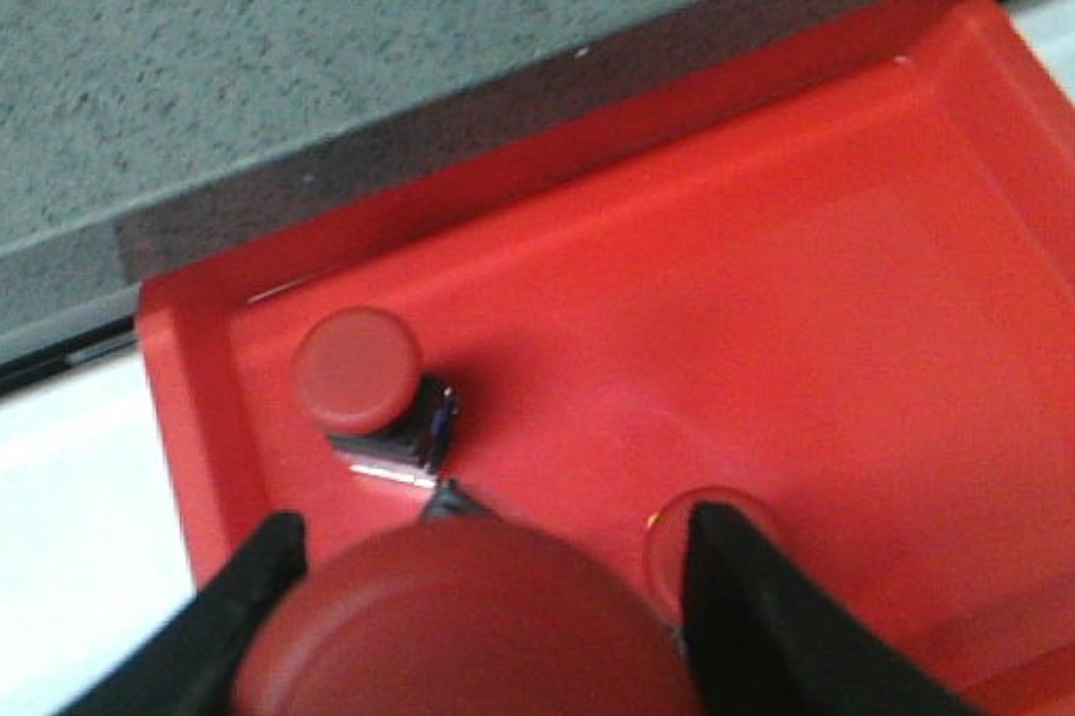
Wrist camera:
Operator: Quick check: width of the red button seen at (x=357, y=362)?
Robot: 0.035 m
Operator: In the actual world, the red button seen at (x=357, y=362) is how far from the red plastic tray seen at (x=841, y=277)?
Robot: 0.180 m
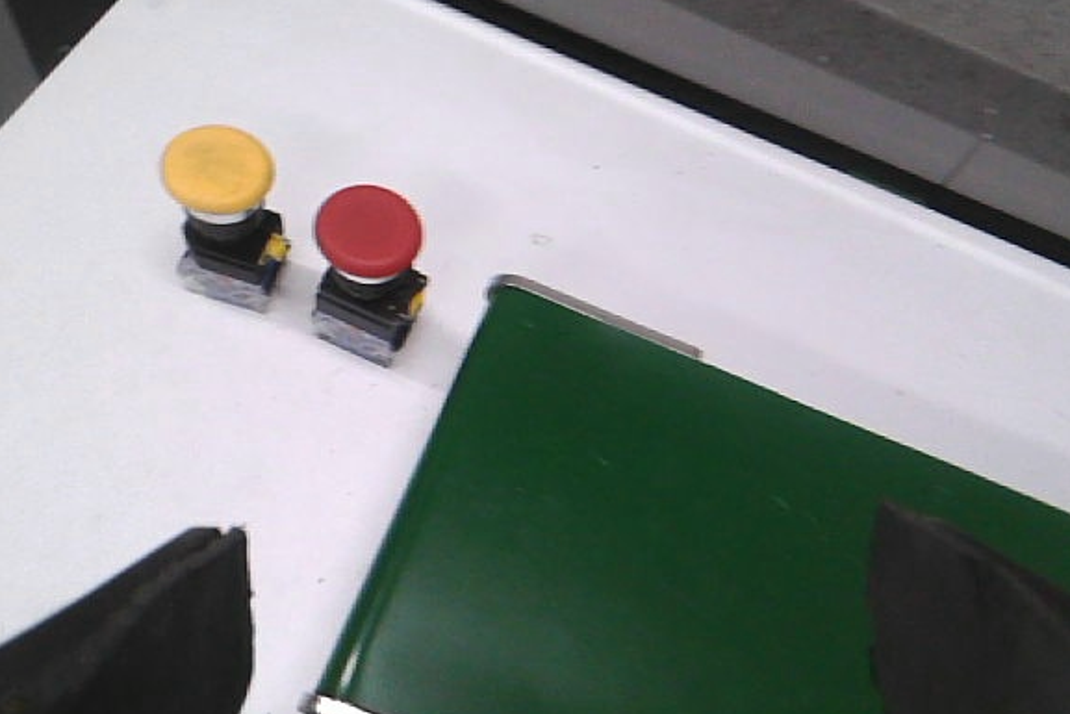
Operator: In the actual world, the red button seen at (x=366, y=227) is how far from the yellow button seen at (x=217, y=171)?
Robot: 0.055 m
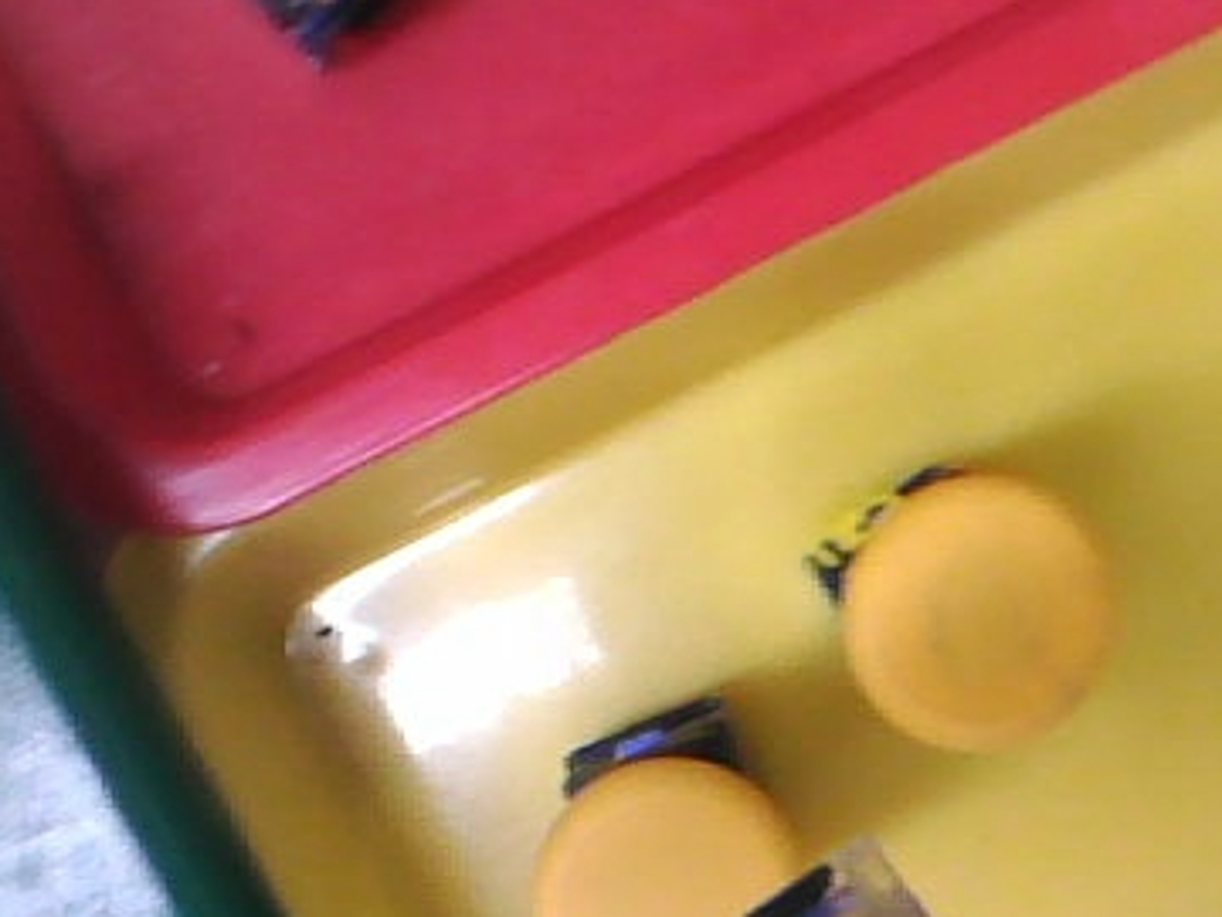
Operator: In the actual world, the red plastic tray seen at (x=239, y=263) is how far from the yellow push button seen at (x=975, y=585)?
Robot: 0.152 m
